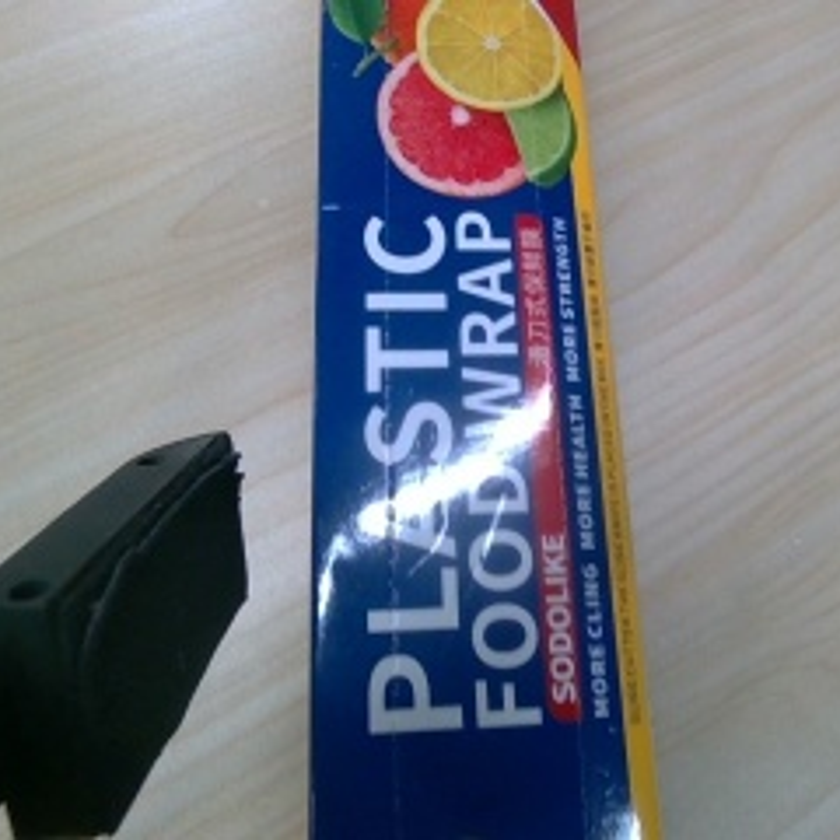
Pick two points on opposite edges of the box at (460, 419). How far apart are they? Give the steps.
True span ≈ 4.8 cm
Edges: (316, 419), (614, 419)
Span in pixels = 614 − 316 = 298 px
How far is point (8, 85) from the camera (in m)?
0.182
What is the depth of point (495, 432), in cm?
12.2
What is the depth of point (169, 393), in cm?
16.9
